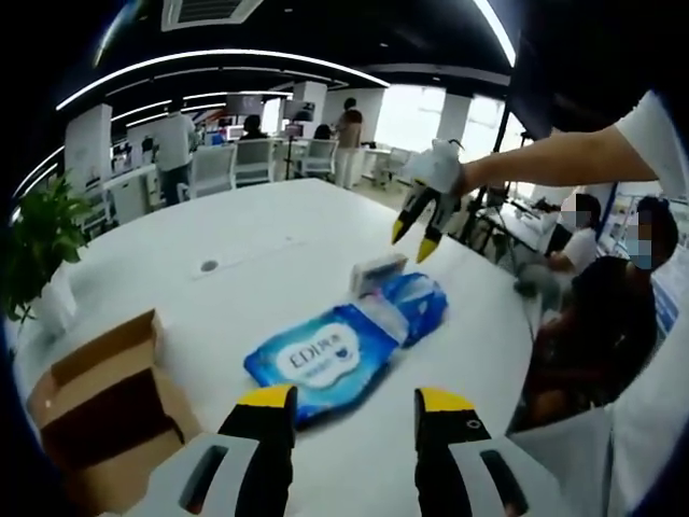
more remote of the point at x=478, y=374 and the point at x=452, y=97:
the point at x=452, y=97
more remote of the point at x=416, y=192 and the point at x=241, y=449:
the point at x=416, y=192
the point at x=218, y=256 z-depth:
46cm
3D dist the point at x=218, y=256 to the point at x=452, y=97:
544cm
